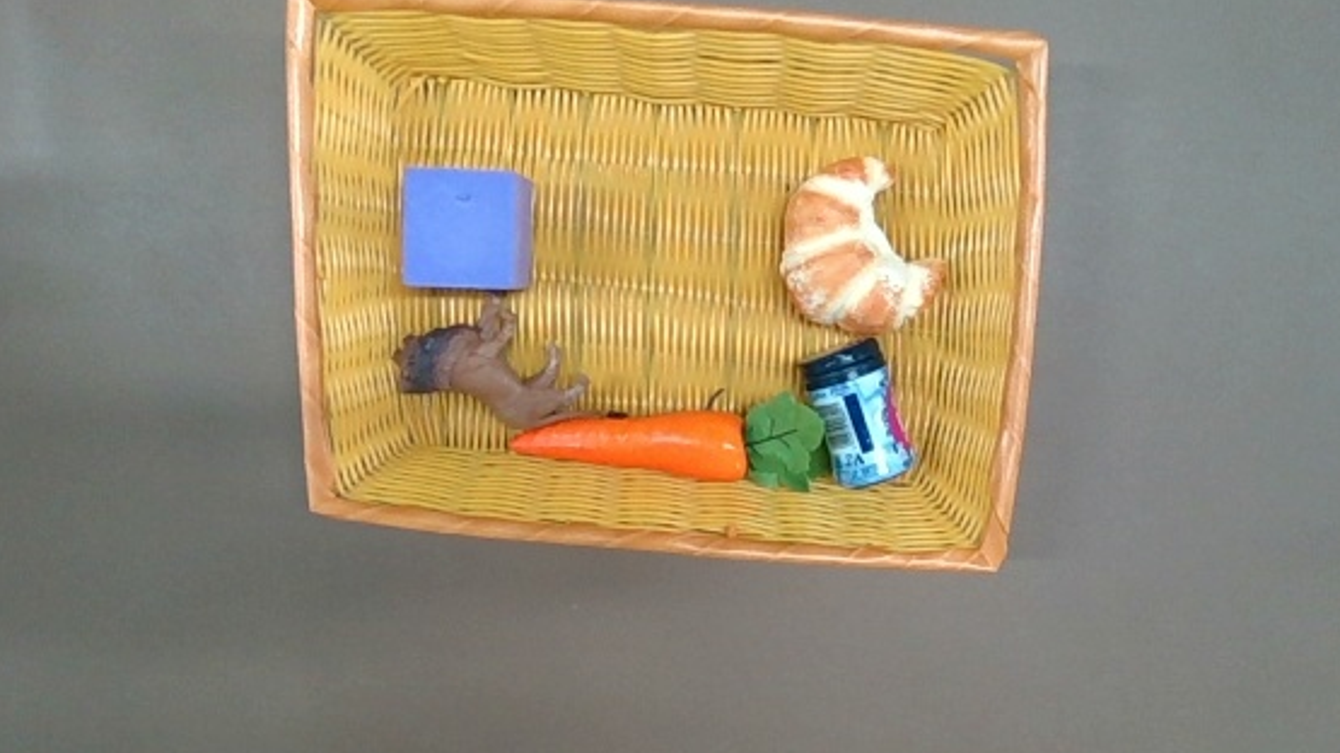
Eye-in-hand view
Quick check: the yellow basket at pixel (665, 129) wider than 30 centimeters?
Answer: Yes.
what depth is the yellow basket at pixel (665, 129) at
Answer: About 54.3 centimeters from the camera.
